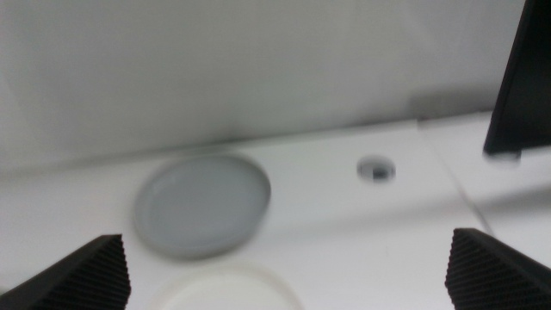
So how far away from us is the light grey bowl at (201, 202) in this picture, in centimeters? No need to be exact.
53cm from the camera.
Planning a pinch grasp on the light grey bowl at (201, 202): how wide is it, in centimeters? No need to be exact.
About 18cm across.
